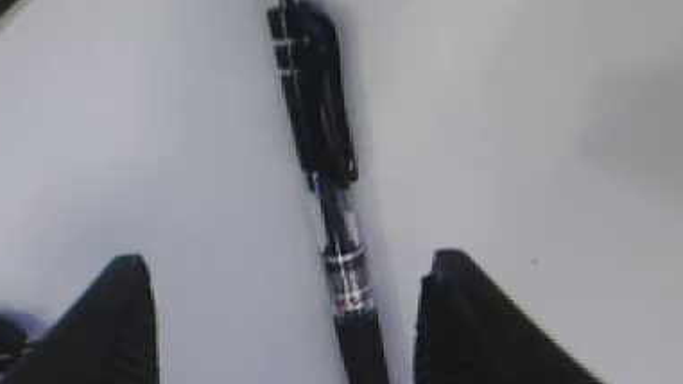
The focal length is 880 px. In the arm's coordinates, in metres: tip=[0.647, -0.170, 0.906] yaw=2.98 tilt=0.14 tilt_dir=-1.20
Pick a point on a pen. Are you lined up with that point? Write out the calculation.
Pen: pixel (305, 36)
Where the gripper would land: (301, 76)
Gap right in the image ≈ 0.001 m
Gap up in the image ≈ 0.009 m
Image right, in the arm's axes = (cos(yaw), sin(yaw)) = (cos(2.98), sin(2.98)) = (-0.987, 0.161)
Image up, in the arm's axes = (-sin(yaw), cos(yaw)) = (-0.161, -0.987)
Move = gap right × image right + gap up × image up = 0.001 × (-0.987, 0.161) + 0.009 × (-0.161, -0.987) = (-0.002, -0.009) m
Goal = tip + move = (0.647, -0.170) + (-0.002, -0.009) = (0.645, -0.179) m
Length of the move = √((-0.002)² + (-0.009)²) = 0.009 m
Lined up (within 0.02 m)? 0.009 < 0.02, so yes
